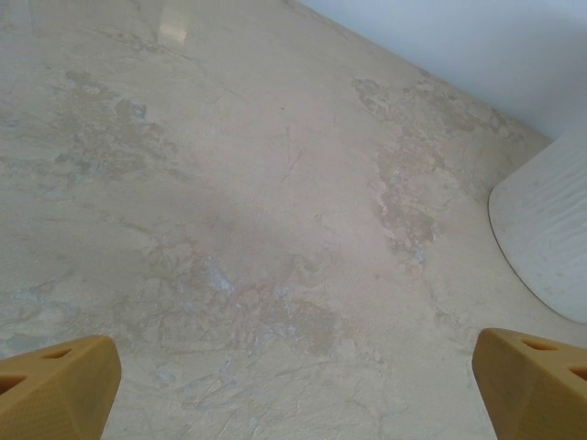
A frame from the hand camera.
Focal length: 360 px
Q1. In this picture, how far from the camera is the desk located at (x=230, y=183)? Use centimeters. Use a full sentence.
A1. The estimated depth of the desk located at (x=230, y=183) from the camera is 33.1 cm.

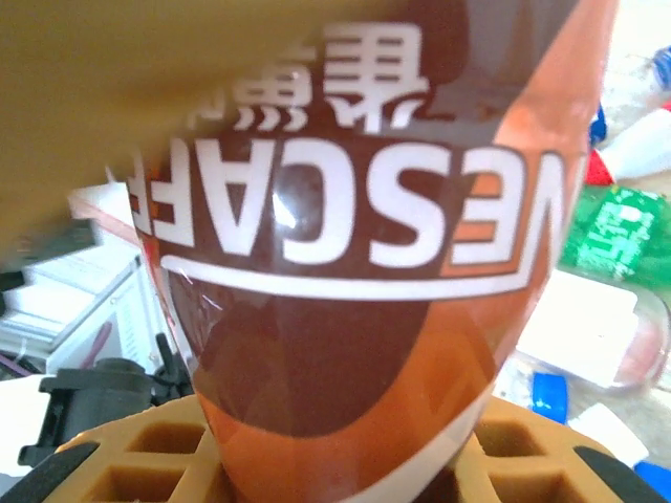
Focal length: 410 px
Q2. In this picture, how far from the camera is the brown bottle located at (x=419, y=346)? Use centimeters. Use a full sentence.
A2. The estimated depth of the brown bottle located at (x=419, y=346) from the camera is 4.7 cm.

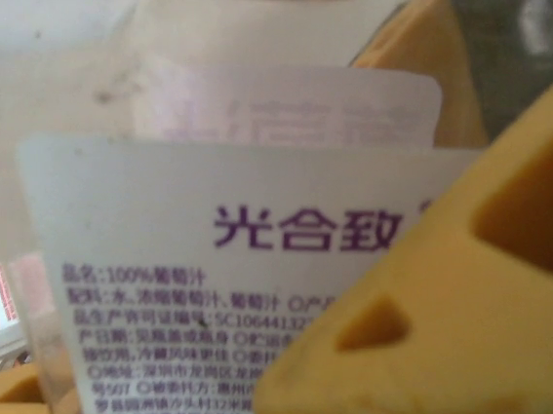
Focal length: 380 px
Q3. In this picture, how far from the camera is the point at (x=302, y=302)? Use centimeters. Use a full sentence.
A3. The estimated depth of the point at (x=302, y=302) from the camera is 4.6 cm.

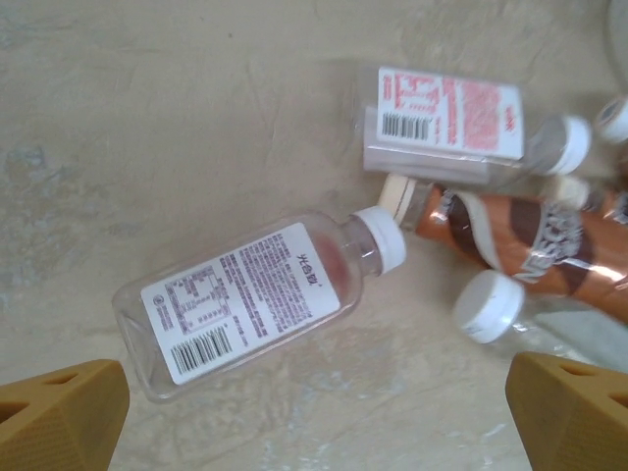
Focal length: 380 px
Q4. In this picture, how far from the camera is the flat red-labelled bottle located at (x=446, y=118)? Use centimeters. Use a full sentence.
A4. The estimated depth of the flat red-labelled bottle located at (x=446, y=118) from the camera is 23.2 cm.

